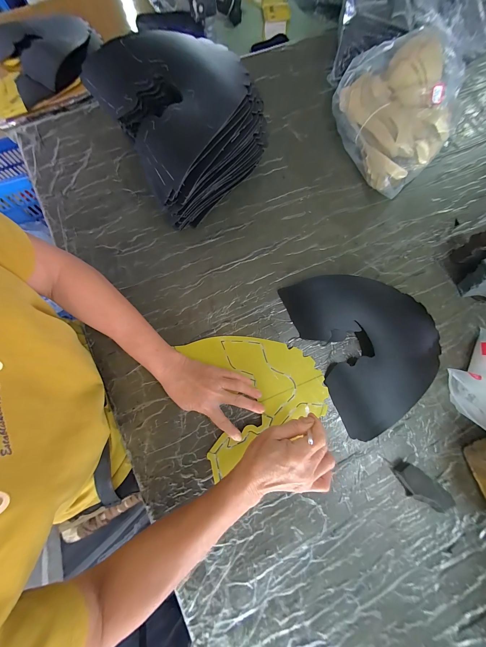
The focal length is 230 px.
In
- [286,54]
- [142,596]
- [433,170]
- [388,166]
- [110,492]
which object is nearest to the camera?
[142,596]

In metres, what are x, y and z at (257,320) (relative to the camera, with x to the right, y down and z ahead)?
(0.026, -0.005, 0.404)

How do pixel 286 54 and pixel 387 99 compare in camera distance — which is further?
pixel 286 54

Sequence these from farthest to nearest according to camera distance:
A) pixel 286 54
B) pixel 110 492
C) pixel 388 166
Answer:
pixel 286 54
pixel 388 166
pixel 110 492

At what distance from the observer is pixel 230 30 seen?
0.617 metres

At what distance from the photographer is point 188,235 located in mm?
430

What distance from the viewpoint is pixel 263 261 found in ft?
1.398

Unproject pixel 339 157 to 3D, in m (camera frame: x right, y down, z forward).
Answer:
(0.203, -0.349, 0.474)

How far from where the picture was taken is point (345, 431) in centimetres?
36.7

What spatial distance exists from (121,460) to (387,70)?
83.7 centimetres

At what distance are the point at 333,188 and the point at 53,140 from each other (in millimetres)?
568

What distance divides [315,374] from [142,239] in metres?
0.397

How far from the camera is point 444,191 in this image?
0.465m

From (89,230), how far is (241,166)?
0.302m

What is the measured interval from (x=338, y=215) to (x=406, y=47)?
28.8 centimetres

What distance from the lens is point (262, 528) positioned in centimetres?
33.2

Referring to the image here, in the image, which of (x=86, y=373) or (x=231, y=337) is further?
(x=231, y=337)

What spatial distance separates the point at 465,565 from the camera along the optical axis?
1.080 ft

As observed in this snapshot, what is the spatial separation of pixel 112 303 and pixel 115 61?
0.390m

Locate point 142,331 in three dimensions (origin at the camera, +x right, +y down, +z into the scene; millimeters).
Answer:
(-147, 12, 328)

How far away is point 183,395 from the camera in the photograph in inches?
13.07

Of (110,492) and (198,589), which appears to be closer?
(198,589)

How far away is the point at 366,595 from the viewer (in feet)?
1.037
